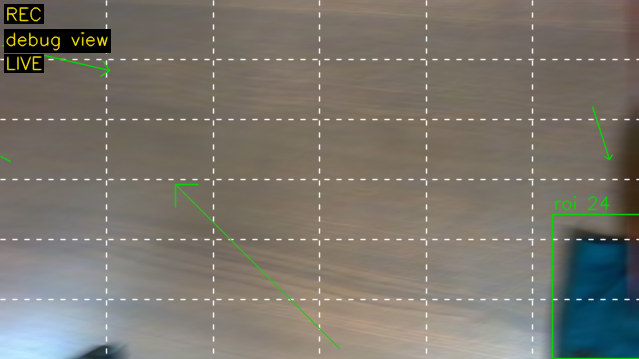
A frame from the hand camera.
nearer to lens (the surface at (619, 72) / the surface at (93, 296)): surface at (619, 72)
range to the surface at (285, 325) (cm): 43.4
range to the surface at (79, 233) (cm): 49.1
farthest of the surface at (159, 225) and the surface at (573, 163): surface at (159, 225)
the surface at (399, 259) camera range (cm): 42.0
